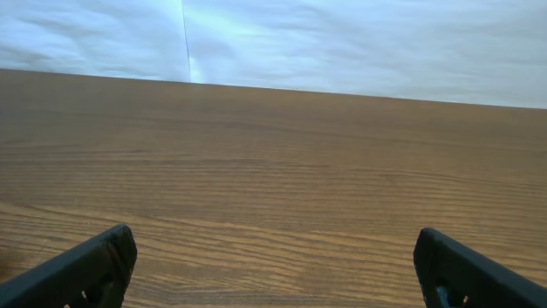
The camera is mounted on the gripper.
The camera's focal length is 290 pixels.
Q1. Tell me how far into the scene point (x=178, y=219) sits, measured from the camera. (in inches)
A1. Depth: 12.7 inches.

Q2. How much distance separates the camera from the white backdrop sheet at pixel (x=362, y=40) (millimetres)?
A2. Approximately 569 millimetres.

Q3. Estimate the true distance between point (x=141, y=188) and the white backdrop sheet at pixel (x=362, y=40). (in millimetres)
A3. I get 486 millimetres.

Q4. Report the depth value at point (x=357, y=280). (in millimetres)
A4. The depth is 270 millimetres.

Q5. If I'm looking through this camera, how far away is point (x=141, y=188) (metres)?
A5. Point (x=141, y=188) sits about 0.363 metres away.

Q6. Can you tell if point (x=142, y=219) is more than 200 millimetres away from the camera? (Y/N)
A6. Y.

